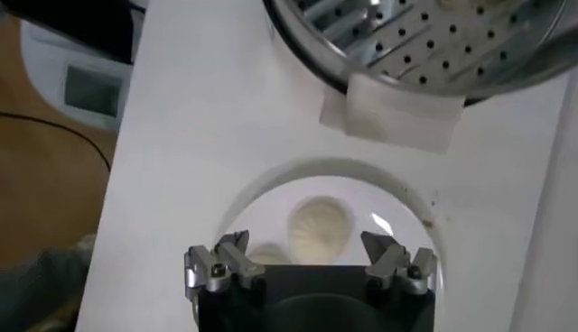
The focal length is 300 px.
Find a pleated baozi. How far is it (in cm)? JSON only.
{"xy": [319, 228], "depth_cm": 40.3}
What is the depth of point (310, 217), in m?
0.400
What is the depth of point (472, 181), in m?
0.415
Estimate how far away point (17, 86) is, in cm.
111.6
